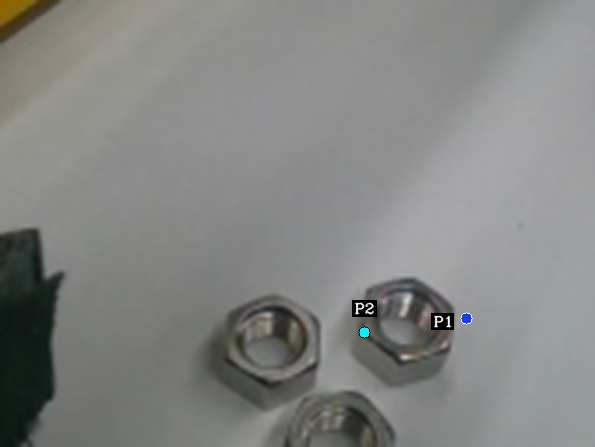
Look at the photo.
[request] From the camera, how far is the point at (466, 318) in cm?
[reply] roughly 18.4 centimetres
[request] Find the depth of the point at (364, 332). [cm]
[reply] roughly 16.9 centimetres
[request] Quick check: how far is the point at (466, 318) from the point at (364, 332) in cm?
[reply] roughly 3.0 centimetres
